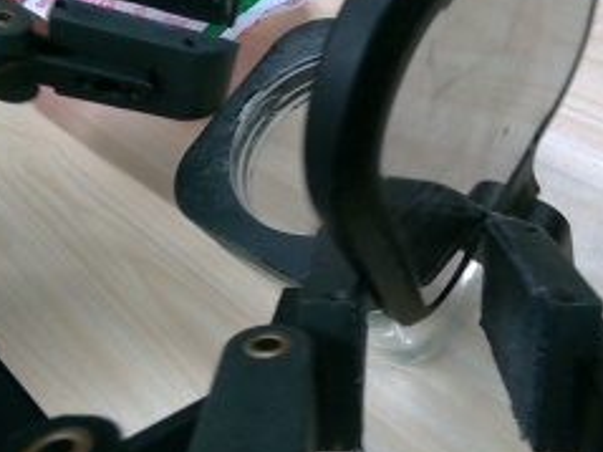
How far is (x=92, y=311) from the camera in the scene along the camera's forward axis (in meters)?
0.251

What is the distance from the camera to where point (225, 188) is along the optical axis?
146 millimetres

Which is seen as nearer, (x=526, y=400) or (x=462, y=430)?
(x=526, y=400)

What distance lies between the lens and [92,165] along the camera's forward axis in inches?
11.47

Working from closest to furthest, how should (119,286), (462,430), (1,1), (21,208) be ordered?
1. (1,1)
2. (462,430)
3. (119,286)
4. (21,208)

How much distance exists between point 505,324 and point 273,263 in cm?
5.5

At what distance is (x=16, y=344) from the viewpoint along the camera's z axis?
0.257 meters

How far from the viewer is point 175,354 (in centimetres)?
22.7

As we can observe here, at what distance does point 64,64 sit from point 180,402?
136 millimetres

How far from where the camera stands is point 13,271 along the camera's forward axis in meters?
0.277

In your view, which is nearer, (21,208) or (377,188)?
(377,188)

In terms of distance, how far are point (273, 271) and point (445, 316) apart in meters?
0.086

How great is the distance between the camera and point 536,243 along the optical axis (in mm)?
86

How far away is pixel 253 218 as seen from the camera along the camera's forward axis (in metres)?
0.139

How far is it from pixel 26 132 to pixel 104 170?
0.065 m

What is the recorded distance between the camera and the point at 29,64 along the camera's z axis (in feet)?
0.418

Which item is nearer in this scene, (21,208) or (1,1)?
(1,1)

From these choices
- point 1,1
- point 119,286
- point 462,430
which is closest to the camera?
point 1,1

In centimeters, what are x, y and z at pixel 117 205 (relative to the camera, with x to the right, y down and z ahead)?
(-8.5, -1.0, 27.3)

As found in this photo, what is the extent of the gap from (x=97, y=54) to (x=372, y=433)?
0.141 metres

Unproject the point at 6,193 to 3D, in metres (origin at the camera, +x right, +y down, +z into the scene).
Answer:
(-0.149, -0.017, 0.303)

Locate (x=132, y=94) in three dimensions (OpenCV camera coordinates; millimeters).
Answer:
(-39, -31, 135)

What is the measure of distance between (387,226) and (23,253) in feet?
0.831
